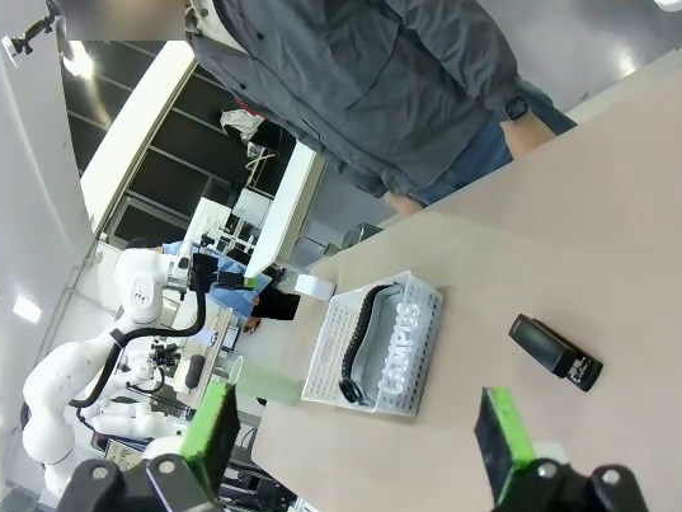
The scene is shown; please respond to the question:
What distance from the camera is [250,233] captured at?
4308 millimetres

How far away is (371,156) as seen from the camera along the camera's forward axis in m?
0.848

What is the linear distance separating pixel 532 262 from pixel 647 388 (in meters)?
0.240

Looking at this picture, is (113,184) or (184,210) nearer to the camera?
(113,184)

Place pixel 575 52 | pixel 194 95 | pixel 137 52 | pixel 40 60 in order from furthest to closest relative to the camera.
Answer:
pixel 194 95 → pixel 137 52 → pixel 40 60 → pixel 575 52

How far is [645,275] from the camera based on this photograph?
1.253 ft

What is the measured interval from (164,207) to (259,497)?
3697 mm

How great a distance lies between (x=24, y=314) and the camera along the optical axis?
340.3 centimetres

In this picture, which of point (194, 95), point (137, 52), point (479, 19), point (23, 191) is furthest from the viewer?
point (194, 95)

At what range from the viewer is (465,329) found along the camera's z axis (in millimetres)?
616

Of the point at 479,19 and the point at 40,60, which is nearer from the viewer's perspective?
the point at 479,19

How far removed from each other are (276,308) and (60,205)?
2506 millimetres

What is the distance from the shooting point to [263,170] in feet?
17.763

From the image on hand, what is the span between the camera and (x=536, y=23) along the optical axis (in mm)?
2308

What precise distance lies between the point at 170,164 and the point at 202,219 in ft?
5.173

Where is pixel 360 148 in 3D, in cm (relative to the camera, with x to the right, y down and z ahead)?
(3.5, -19.6, 82.1)

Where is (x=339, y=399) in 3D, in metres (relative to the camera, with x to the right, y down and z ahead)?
(-0.002, 0.275, 0.855)

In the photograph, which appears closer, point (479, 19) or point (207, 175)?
point (479, 19)

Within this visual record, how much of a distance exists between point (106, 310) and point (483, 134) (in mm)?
5057

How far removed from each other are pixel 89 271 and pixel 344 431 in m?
4.968

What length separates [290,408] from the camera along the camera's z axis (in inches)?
42.37

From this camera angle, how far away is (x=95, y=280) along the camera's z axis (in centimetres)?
482.5

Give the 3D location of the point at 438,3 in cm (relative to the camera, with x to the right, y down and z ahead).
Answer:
(13.0, -33.1, 53.4)
